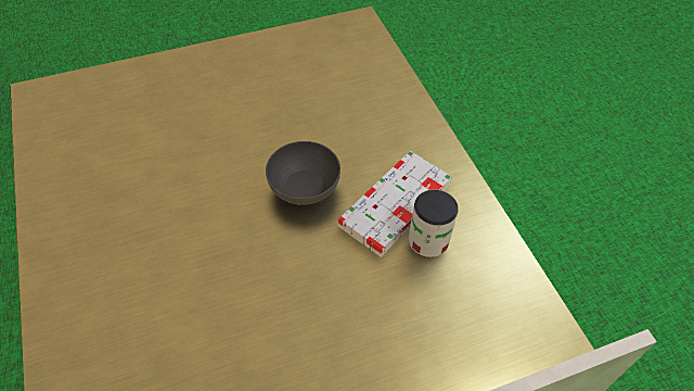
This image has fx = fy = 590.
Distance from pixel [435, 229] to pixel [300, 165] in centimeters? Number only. 32
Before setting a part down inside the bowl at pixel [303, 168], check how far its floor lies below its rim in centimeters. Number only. 5
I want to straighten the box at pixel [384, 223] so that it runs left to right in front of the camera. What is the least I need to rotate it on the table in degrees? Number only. 50
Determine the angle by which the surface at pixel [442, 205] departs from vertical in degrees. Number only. 90
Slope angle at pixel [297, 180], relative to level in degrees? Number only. 0
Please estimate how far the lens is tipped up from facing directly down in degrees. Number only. 37
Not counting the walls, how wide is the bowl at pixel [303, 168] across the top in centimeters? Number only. 14
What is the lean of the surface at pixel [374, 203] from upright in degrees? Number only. 90
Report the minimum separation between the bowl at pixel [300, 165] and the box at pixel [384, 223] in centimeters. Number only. 5
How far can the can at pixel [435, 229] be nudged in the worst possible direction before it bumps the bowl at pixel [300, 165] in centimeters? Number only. 16
